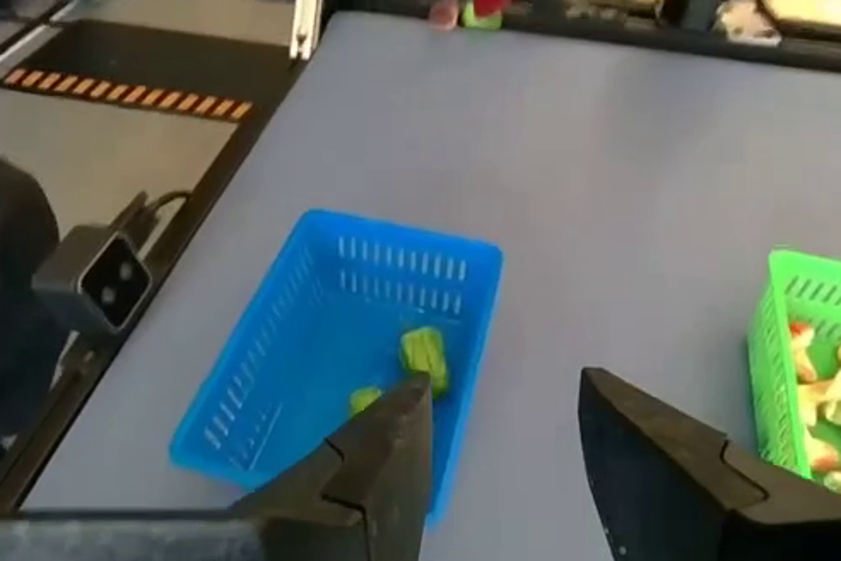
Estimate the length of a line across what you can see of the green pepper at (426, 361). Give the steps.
Physical size ≈ 2.2 cm
Edges: (403, 366), (446, 358)
Size in pixels = √((446 - 403)² + (366 - 358)²) = 44 px
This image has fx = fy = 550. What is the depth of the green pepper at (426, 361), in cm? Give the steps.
Distance from the camera = focal length · physical size / size in pixels = 550 · 2.2 / 44 = 27.5 cm
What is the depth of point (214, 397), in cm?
23.9
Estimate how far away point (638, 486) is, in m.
0.078
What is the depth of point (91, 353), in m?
0.306
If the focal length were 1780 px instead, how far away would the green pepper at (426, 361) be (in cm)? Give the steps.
Distance from the camera = focal length · physical size / size in pixels = 1780 · 2.2 / 44 = 89.0 cm
